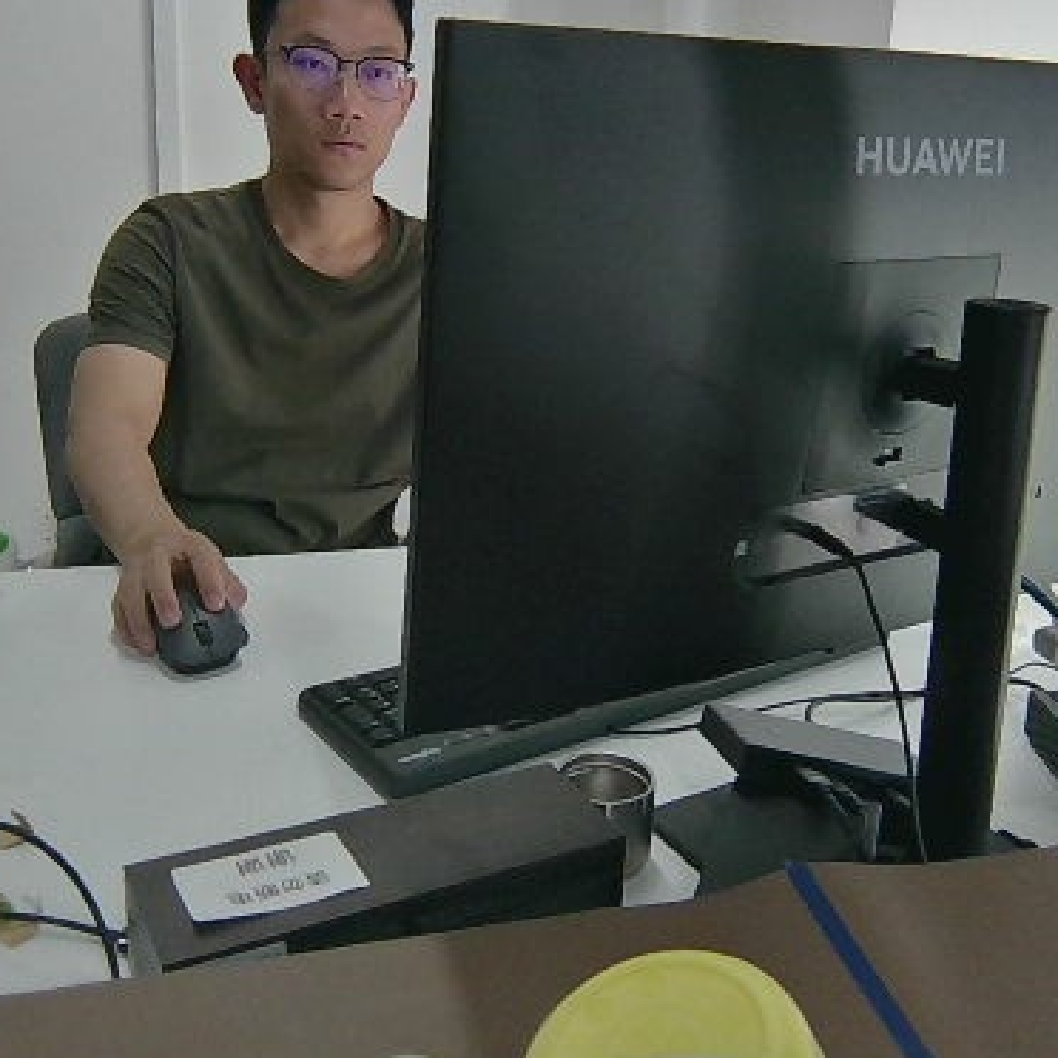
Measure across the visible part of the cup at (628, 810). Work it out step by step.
True size ≈ 6.1 cm
Endpoints: (593, 751), (650, 847)
Size in pixels = √((650 − 593)² + (847 − 751)²) = 112 px
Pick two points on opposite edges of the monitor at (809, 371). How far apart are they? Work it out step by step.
True size ≈ 31.7 cm
Endpoints: (789, 665), (833, 50)
Size in pixels = √((833 − 789)² + (665 − 50)²) = 617 px
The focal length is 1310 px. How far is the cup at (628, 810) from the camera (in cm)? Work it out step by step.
Distance from the camera = focal length × true size / size in pixels = 1310 × 6.1 / 112 = 71.3 cm
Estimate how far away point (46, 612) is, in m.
1.037
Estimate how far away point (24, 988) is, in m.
0.629
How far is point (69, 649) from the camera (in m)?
0.976
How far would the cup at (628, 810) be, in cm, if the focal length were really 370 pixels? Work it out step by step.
Distance from the camera = focal length × true size / size in pixels = 370 × 6.1 / 112 = 20.2 cm
